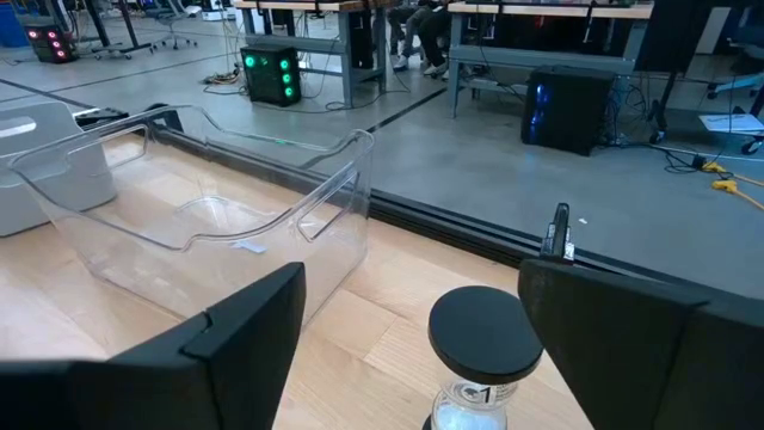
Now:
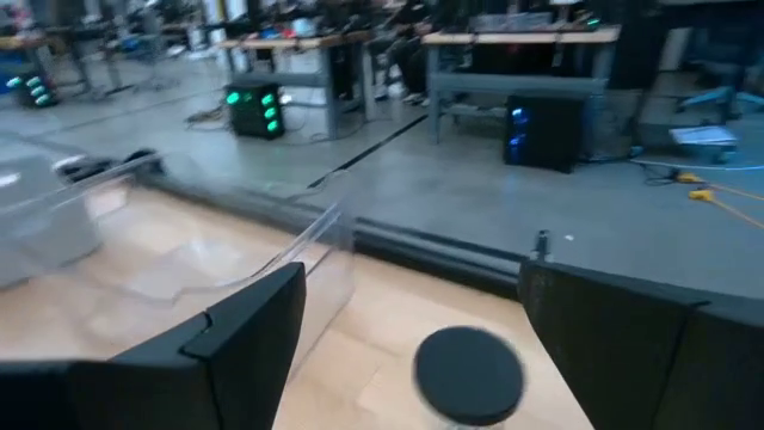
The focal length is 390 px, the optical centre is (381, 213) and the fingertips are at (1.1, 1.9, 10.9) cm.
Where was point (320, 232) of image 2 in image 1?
[331, 192]
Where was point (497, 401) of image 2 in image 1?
[510, 363]
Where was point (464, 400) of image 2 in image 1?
[480, 358]
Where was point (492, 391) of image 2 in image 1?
[505, 353]
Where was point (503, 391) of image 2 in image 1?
[516, 353]
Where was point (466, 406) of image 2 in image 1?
[480, 363]
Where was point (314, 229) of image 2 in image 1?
[325, 189]
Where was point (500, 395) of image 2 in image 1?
[514, 357]
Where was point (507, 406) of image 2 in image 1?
[522, 367]
